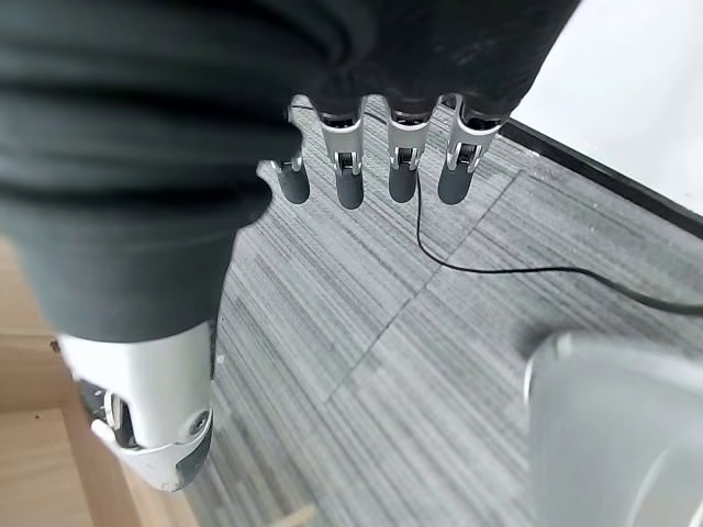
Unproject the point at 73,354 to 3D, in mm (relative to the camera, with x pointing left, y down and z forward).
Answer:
(47, 13, 62)

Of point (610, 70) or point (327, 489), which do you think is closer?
point (610, 70)

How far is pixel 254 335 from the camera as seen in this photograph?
92.3 cm

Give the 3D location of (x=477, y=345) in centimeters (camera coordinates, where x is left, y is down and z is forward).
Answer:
(-25.4, 11.4, 62.0)

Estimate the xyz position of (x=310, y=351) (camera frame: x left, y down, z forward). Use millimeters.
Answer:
(58, 166, 814)

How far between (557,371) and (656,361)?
0.404ft

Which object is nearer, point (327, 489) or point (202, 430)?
point (202, 430)

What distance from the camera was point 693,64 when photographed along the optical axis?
0.335 metres

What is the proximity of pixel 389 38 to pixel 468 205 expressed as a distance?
666 mm

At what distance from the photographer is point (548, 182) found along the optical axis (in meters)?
0.603

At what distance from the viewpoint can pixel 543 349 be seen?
0.565 metres

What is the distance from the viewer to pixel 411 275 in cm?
71.2

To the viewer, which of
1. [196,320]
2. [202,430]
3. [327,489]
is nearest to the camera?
[196,320]

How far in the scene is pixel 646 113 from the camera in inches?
16.72

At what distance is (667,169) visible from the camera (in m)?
0.470

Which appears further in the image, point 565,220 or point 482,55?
point 565,220

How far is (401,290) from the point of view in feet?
2.351

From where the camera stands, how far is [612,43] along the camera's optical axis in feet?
1.232

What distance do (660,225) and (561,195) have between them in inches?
5.50

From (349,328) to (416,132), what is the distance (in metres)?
0.656

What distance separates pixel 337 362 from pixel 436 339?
0.227 meters

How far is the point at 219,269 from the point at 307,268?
2.628 ft

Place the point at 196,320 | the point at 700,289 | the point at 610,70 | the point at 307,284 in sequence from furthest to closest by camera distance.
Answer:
the point at 307,284 → the point at 700,289 → the point at 610,70 → the point at 196,320
